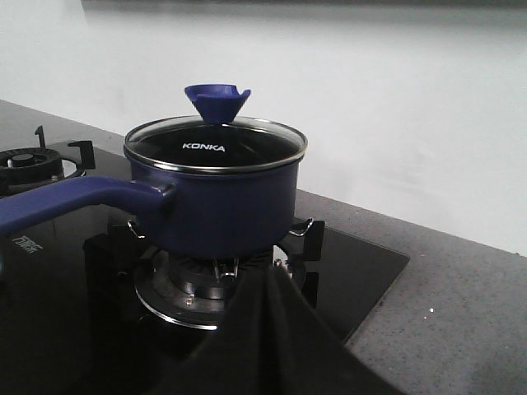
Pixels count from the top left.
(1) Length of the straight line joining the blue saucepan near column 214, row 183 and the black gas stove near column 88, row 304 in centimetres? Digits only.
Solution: 18.0
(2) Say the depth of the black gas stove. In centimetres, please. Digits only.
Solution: 37.9
